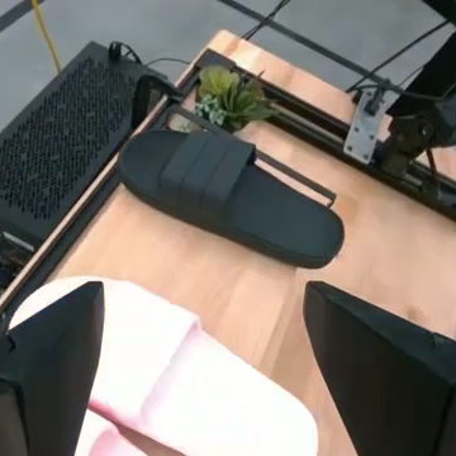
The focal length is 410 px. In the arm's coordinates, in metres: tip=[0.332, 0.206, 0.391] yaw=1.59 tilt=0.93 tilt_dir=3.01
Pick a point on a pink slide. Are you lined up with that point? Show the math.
Pink slide: at (176, 390)
Where the gripper would land if it went straight down: (131, 414)
Error right in the image: about 0.034 m
Error up in the image: about 0.020 m
Image right, in the arm's axes = (cos(yaw), sin(yaw)) = (cos(1.59), sin(1.59)) = (-0.019, 1.000)
Image up, in the arm's axes = (-sin(yaw), cos(yaw)) = (-1.000, -0.019)
Move = error right * image right + error up * image up = 0.034 * (-0.019, 1.000) + 0.020 * (-1.000, -0.019) = (-0.021, 0.034) m
Goal = tip + move = (0.332, 0.206) + (-0.021, 0.034) = (0.311, 0.240) m
Length of the move = sqrt((-0.021)^2 + 0.034^2) = 0.040 m
Lined up (within 0.02 m)? 0.040 >= 0.02, so no
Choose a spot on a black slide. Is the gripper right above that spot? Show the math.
Black slide: at (193, 175)
Where the gripper would land if it went straight down: (131, 414)
Error right in the image: about 0.046 m
Error up in the image: about 0.206 m
Image right, in the arm's axes = (cos(yaw), sin(yaw)) = (cos(1.59), sin(1.59)) = (-0.019, 1.000)
Image up, in the arm's axes = (-sin(yaw), cos(yaw)) = (-1.000, -0.019)
Move = error right * image right + error up * image up = 0.046 * (-0.019, 1.000) + 0.206 * (-1.000, -0.019) = (-0.207, 0.042) m
Goal = tip + move = (0.332, 0.206) + (-0.207, 0.042) = (0.125, 0.248) m
Length of the move = sqrt((-0.207)^2 + 0.042^2) = 0.211 m
Lined up (within 0.02 m)? 0.211 >= 0.02, so no
